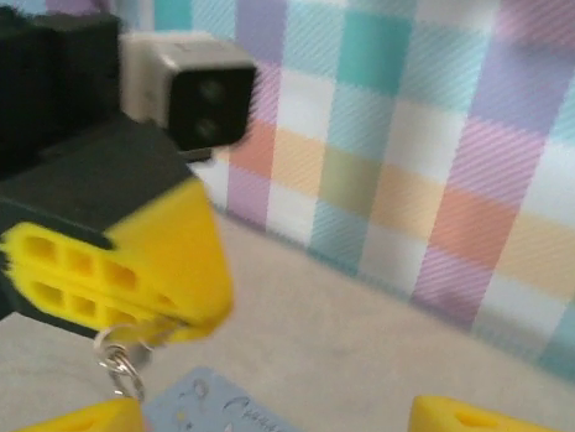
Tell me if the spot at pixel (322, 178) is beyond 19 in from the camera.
yes
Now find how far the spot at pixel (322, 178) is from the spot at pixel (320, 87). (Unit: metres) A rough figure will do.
Close to 0.13 m.
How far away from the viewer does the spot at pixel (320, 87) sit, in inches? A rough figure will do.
26 in, roughly.
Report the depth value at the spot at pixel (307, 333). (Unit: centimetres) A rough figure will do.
Approximately 59 cm.
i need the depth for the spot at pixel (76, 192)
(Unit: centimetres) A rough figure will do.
I'd estimate 12 cm.
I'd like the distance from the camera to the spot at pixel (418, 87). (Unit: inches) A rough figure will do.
It's 23 in away.
